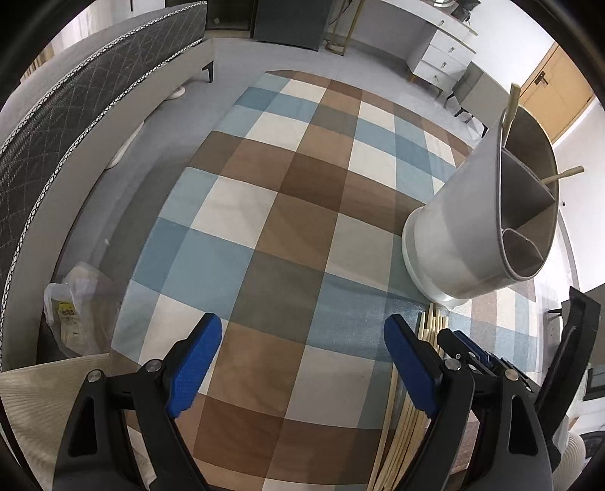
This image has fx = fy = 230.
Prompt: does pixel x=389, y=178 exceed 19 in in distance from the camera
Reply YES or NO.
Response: NO.

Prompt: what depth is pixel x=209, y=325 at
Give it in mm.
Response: 102 mm.

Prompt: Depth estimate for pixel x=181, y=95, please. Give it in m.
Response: 0.740 m.

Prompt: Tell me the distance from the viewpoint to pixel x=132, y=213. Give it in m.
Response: 0.531 m.

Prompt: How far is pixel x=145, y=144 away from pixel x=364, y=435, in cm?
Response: 94.5 cm.

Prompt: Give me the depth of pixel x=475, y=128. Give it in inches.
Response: 50.4 in.

